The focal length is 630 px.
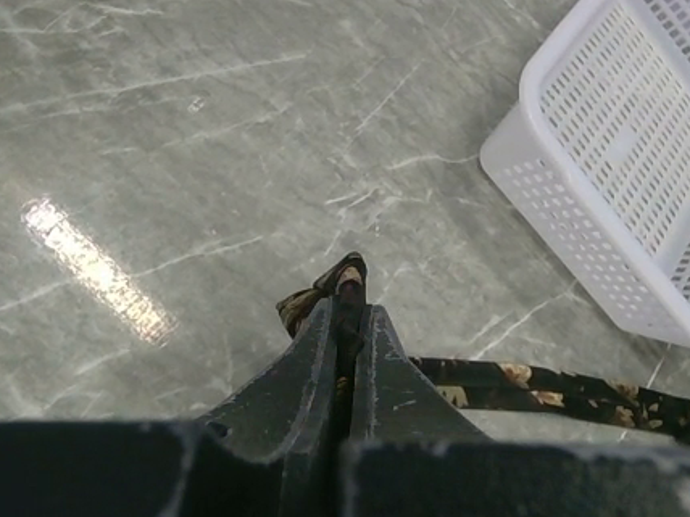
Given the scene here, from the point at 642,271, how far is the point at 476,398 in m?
0.138

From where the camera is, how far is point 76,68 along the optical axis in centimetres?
35.8

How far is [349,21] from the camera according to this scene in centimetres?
44.3

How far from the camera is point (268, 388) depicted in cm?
9.3

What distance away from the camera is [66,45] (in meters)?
0.358

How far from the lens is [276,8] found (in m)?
0.419

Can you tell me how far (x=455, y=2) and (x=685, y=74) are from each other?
26.8 centimetres

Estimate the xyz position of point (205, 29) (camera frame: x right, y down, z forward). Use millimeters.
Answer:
(-87, -143, 395)

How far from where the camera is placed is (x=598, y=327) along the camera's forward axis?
491 millimetres

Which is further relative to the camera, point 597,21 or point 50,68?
point 597,21

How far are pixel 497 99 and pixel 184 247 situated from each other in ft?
0.898

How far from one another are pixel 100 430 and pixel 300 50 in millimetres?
414

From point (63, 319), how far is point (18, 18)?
0.167 metres

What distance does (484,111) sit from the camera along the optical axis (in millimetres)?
482

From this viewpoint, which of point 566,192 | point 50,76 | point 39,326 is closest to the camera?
point 39,326

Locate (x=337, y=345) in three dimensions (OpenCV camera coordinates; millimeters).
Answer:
(-1, 15, 114)

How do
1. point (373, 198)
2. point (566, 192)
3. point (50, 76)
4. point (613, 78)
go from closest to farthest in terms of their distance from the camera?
point (50, 76)
point (566, 192)
point (373, 198)
point (613, 78)

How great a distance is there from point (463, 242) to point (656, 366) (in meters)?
0.212

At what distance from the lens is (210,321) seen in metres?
0.363

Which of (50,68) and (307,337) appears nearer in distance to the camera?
(307,337)

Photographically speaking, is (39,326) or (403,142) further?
(403,142)

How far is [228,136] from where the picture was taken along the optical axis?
1.275 feet

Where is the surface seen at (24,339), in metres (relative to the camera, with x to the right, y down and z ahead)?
(-0.159, 0.040, 0.323)
